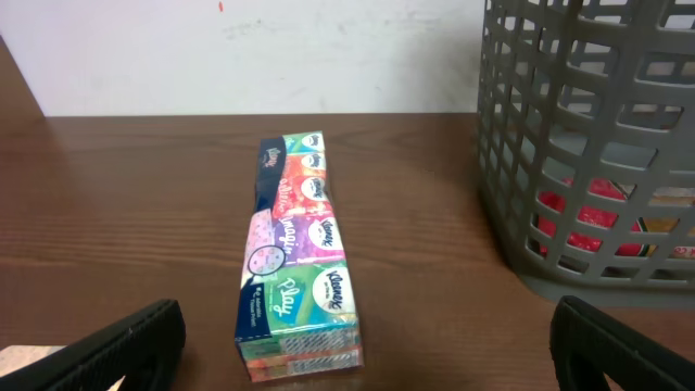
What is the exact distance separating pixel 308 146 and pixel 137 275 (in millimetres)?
205

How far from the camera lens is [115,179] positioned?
1.463 ft

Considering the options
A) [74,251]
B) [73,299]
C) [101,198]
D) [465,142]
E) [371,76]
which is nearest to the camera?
[73,299]

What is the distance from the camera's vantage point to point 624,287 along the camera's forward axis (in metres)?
0.255

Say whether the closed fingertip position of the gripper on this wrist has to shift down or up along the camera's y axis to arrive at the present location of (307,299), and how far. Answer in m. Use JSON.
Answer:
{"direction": "down", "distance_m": 0.031}

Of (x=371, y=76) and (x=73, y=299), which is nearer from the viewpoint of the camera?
(x=73, y=299)

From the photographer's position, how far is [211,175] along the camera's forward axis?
17.67 inches

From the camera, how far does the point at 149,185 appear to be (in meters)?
0.432

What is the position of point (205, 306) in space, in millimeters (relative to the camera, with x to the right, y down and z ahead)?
(-116, 89, 283)

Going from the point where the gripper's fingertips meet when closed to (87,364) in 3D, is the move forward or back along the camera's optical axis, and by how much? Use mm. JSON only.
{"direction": "back", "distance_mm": 29}

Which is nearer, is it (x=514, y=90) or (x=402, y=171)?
(x=514, y=90)

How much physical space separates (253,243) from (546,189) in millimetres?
206

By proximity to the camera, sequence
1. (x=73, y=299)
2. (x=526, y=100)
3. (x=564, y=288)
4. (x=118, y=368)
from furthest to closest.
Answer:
1. (x=73, y=299)
2. (x=564, y=288)
3. (x=526, y=100)
4. (x=118, y=368)

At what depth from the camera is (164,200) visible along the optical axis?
40.6cm

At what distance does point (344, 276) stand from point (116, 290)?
207 millimetres

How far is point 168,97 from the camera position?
23.57 inches

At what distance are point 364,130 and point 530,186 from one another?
1.095ft

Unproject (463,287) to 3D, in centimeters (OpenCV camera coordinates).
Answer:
(9.5, 7.6, 29.4)

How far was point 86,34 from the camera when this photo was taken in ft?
1.786

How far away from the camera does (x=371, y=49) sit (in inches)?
21.45

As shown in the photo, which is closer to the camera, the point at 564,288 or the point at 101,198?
the point at 564,288

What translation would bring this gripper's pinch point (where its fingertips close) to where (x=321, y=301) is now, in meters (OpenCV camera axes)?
(-0.016, 0.032, 0.125)

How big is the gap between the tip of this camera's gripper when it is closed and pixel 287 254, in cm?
16.2

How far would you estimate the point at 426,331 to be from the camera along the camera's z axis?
0.260 m

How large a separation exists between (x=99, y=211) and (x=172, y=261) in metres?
0.138

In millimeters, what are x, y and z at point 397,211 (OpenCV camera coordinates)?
(52, 16, 381)

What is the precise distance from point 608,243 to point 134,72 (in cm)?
67.2
